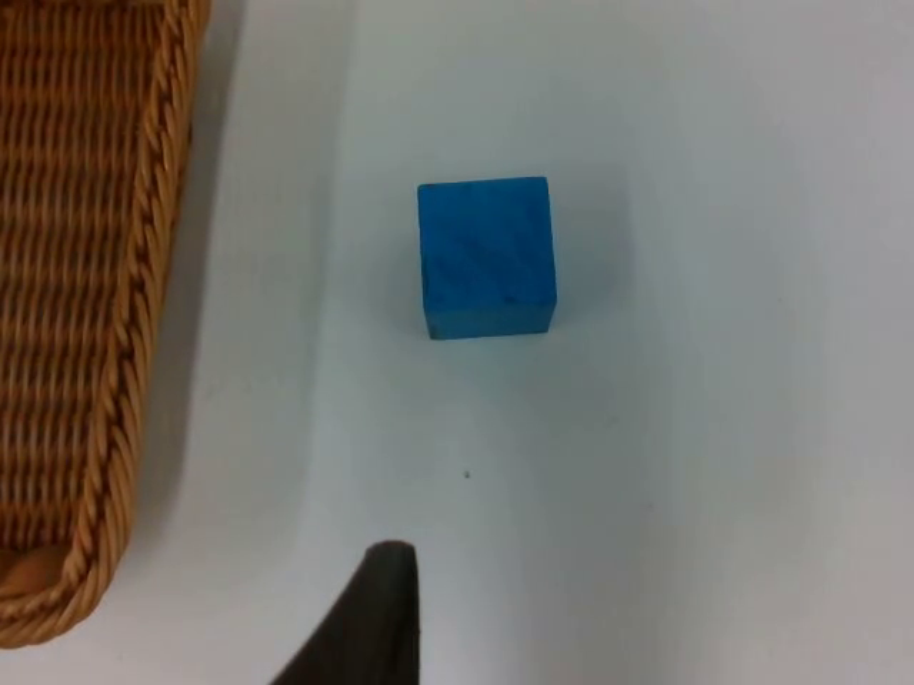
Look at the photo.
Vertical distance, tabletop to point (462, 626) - 0.0 cm
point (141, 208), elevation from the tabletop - 6.4 cm
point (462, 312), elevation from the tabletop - 4.7 cm
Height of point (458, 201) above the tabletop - 5.1 cm
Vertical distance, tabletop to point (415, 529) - 0.0 cm
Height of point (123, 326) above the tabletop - 6.4 cm
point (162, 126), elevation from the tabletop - 6.3 cm
